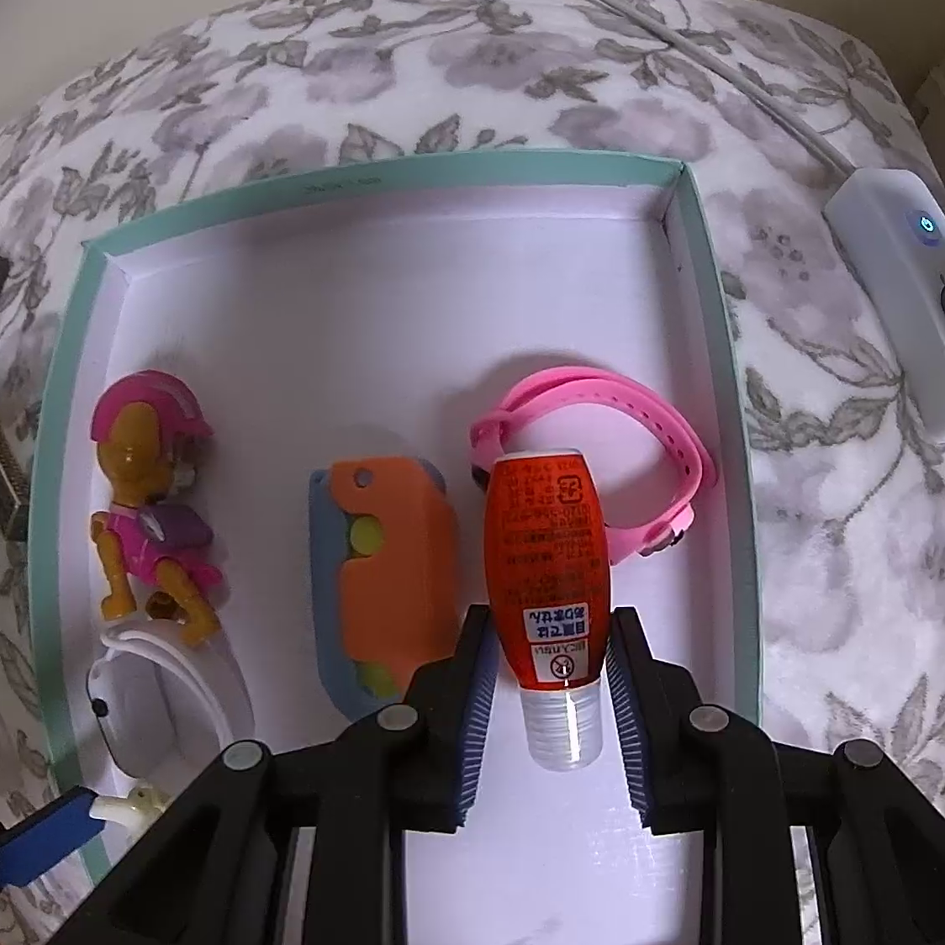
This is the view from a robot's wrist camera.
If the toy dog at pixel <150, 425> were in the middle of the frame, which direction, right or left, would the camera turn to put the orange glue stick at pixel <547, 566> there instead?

right

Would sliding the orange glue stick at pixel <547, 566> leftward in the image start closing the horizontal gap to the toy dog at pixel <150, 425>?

yes

